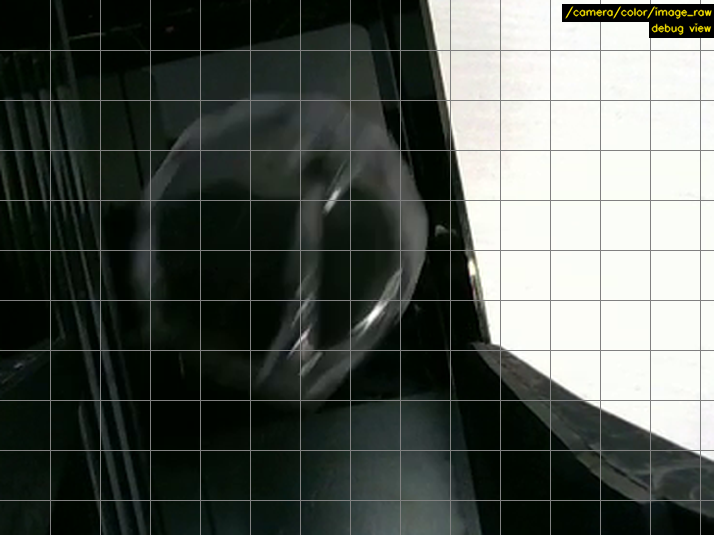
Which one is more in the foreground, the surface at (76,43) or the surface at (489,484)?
surface at (489,484)
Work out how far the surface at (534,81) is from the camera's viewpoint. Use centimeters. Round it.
22
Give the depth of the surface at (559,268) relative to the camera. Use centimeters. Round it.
22
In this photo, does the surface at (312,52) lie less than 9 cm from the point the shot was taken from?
no
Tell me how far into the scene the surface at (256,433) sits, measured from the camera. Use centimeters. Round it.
21
